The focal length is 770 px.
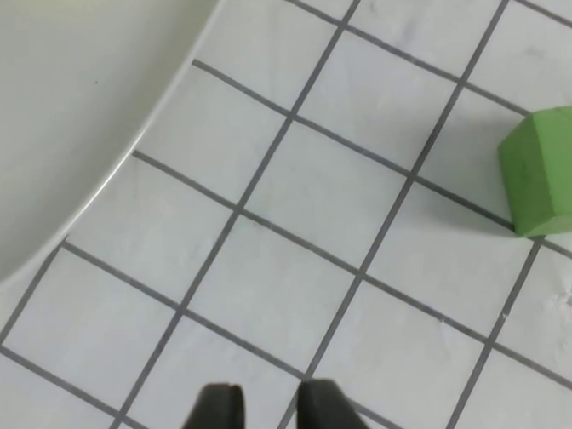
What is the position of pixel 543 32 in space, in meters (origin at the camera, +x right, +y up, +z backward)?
(0.096, 0.068, -0.299)

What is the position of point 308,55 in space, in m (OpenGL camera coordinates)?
(0.008, 0.059, -0.291)

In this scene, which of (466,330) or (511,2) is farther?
(511,2)

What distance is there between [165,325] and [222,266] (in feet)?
0.093

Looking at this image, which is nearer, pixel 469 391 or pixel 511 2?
pixel 469 391

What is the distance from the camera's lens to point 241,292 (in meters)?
0.265

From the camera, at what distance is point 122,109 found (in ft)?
0.893

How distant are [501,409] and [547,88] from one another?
118 millimetres

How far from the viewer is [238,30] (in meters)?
0.292

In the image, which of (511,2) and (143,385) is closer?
(143,385)

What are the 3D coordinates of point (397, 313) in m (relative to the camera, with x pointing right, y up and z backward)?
(0.038, -0.034, -0.266)

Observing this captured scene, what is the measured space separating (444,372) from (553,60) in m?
0.123

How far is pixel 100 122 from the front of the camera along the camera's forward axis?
0.893 ft

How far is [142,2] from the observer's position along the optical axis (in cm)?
28.9

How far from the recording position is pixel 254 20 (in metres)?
0.294

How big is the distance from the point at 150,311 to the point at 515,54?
0.164 meters

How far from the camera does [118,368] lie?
25.5 centimetres

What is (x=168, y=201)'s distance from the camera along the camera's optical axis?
0.272 m

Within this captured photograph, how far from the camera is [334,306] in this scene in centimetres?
26.5

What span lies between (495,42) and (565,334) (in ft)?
0.360
